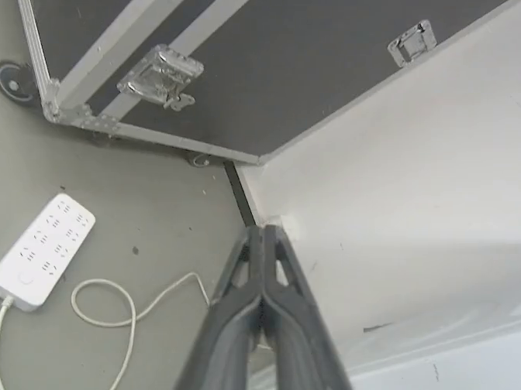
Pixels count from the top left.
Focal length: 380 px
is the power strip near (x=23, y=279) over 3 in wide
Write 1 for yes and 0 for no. 1
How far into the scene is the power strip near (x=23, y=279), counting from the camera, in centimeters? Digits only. 64.9
